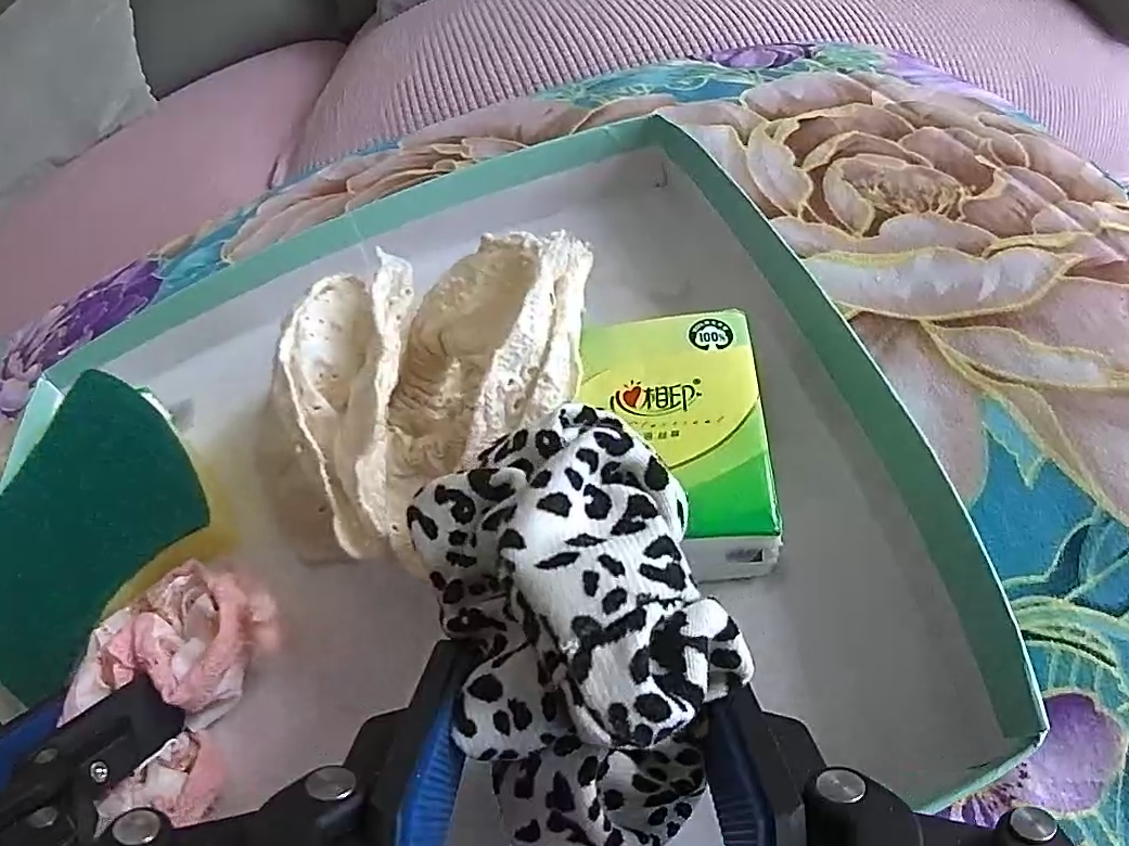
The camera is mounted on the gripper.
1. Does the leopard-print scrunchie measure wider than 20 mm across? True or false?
true
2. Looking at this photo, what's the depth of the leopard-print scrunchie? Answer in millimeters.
95
